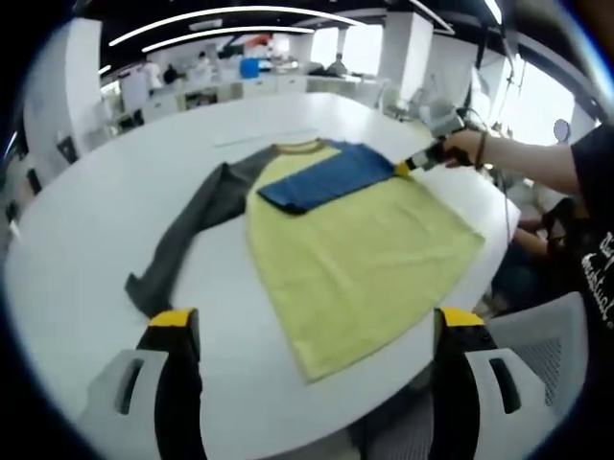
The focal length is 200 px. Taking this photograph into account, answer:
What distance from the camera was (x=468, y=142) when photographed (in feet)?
0.826

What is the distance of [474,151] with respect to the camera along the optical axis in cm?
25.0

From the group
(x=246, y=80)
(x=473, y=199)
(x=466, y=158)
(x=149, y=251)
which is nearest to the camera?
(x=149, y=251)

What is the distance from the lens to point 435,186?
1.304ft

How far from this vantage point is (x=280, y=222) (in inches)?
10.75

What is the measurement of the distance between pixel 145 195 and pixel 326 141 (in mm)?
438

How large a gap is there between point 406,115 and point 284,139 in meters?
3.336

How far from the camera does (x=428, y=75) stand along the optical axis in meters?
3.170

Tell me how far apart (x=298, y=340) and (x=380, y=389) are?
0.312 ft

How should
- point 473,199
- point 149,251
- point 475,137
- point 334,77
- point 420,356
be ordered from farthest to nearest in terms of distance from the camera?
point 334,77 > point 473,199 > point 475,137 > point 149,251 > point 420,356

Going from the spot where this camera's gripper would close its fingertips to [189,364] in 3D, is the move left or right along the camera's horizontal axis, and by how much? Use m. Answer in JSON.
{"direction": "left", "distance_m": 0.047}

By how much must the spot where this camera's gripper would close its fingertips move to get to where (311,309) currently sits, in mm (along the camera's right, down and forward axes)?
(-1, 35, 72)

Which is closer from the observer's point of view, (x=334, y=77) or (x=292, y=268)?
(x=292, y=268)

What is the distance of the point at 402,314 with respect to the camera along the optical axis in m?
0.195

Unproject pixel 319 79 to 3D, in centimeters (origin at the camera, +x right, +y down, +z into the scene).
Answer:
(6.3, -188.1, 213.1)

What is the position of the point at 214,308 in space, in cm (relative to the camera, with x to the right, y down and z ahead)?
(-10.5, 8.6, 18.3)

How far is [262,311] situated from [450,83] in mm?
5126

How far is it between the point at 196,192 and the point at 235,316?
0.236 m

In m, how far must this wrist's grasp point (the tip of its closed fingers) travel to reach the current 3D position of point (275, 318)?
0.082

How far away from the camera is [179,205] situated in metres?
0.284

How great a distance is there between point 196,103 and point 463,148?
4.706 meters

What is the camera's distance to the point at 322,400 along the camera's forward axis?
0.131m

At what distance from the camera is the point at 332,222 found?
0.285m

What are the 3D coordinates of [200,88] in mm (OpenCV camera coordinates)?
(-1214, -1459, 1554)

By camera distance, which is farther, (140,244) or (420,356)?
(140,244)

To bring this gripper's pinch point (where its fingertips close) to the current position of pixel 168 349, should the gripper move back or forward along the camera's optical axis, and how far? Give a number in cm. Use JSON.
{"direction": "back", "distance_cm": 6.7}

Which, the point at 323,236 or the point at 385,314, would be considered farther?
the point at 323,236
